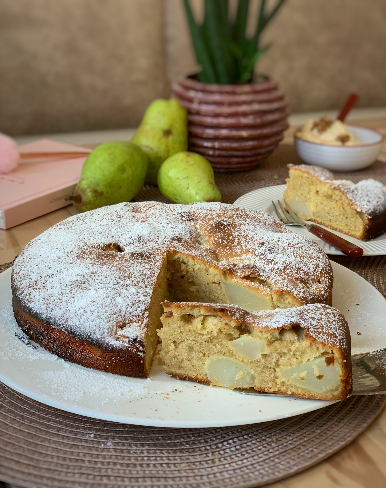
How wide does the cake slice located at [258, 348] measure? Roughly 5.4 cm.
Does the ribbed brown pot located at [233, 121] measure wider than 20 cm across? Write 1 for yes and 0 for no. 0
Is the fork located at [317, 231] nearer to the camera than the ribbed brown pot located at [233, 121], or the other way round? The fork is closer to the camera.
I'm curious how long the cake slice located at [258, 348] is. Around 13.1 cm, longest side.
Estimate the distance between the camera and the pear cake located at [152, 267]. It's roughly 56.6 cm from the lens.
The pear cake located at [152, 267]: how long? close to 23.8 cm
